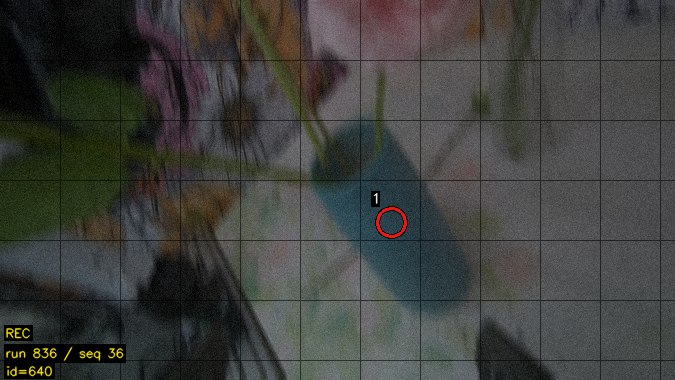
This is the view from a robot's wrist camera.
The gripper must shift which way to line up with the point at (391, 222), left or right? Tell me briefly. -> Right, judging by the image.
